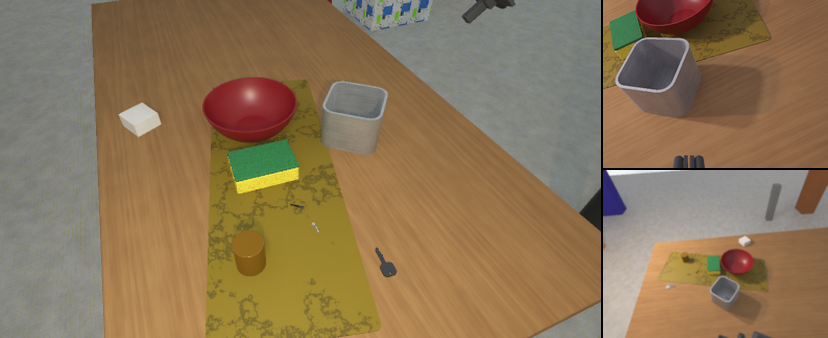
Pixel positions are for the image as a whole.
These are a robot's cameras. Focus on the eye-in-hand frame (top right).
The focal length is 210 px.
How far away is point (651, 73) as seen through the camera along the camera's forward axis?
1.328 ft

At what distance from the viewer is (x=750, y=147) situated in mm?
301

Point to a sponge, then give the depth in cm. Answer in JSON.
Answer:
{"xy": [626, 33], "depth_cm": 45.4}

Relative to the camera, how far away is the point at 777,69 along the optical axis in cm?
37.2

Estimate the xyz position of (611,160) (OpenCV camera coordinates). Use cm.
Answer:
(-17.3, 12.8, 32.4)

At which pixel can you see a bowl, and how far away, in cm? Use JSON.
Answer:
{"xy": [677, 2], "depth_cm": 51.9}

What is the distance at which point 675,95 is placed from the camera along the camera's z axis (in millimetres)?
305

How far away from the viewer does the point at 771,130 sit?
0.310 metres

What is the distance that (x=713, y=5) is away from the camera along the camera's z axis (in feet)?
1.656

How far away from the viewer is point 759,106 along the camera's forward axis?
0.336 metres

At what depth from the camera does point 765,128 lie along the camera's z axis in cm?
31.4

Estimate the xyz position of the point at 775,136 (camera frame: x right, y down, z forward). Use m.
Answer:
(0.085, 0.077, 0.304)

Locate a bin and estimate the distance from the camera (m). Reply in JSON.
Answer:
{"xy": [657, 74], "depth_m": 0.411}
